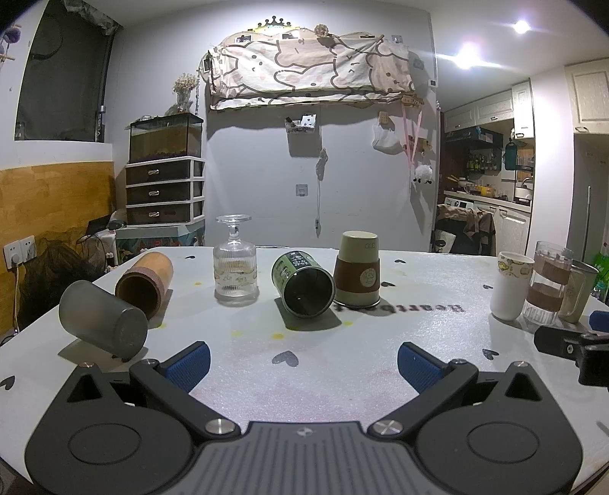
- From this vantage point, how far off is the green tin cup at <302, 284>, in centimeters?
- 36 cm
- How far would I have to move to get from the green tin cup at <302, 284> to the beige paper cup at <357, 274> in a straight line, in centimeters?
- 9 cm
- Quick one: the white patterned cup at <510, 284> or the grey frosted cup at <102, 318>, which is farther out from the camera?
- The white patterned cup
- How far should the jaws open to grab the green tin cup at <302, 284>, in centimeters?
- 7 cm
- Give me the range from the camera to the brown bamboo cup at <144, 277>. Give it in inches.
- 13 in
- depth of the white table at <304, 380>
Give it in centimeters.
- 26 cm
